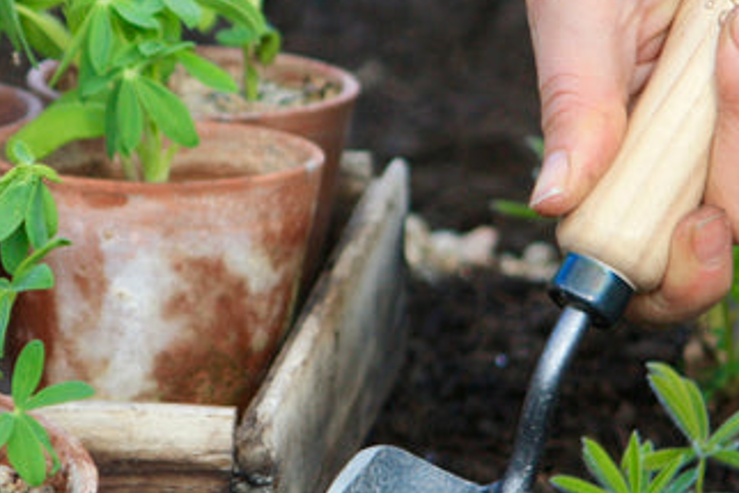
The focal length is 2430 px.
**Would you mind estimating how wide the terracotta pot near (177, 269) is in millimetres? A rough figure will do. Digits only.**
95

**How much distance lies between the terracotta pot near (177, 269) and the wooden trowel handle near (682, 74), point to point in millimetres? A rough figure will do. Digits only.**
147

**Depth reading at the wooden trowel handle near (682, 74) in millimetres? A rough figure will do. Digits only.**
645

